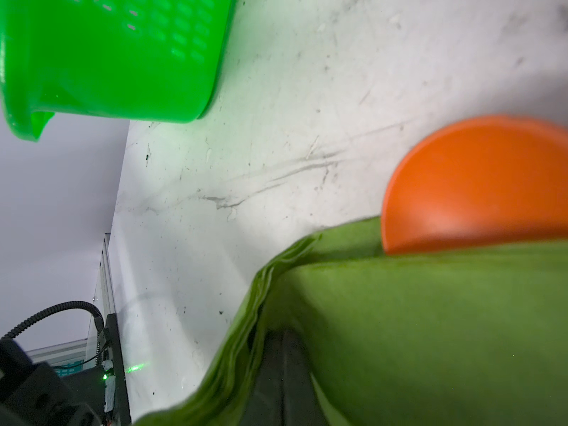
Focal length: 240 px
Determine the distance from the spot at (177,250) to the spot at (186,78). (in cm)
12.5
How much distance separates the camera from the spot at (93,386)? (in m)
0.286
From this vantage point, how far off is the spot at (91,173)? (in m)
0.464
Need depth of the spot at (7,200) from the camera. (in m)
0.413
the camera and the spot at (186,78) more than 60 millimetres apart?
yes
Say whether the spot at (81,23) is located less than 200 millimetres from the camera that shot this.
yes
